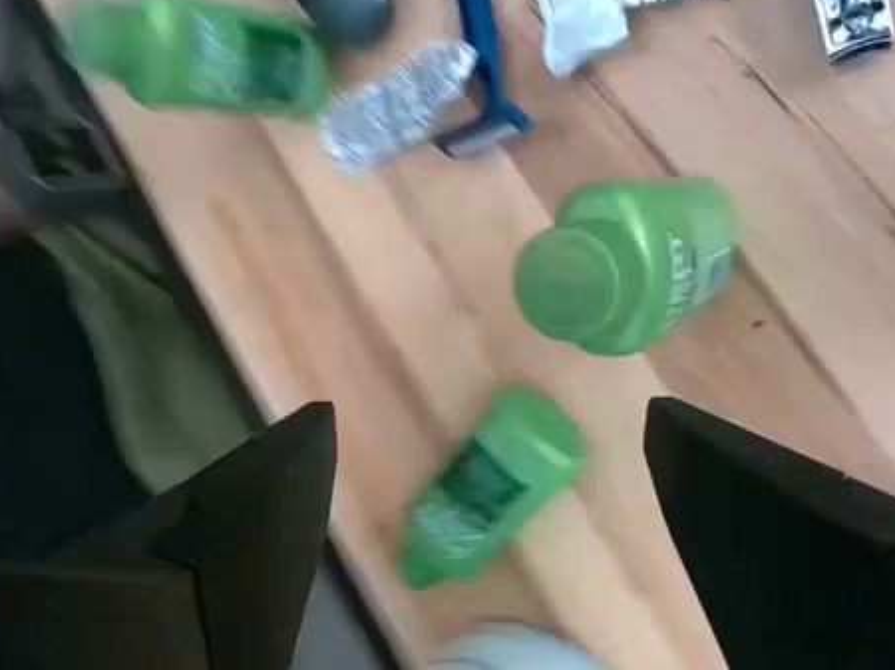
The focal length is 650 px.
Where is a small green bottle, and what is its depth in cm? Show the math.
Position in the image: (195, 52)
Opposite edges: (67, 38), (324, 57)
Size in the image = sqrt((324 - 67)**2 + (57 - 38)**2) = 258 px
True size ~ 9.1 cm
Distance = focal length * true size / size in the image = 650 * 9.1 / 258 = 22.9 cm
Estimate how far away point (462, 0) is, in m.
0.22
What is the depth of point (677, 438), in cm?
9.4
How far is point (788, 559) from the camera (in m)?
0.07
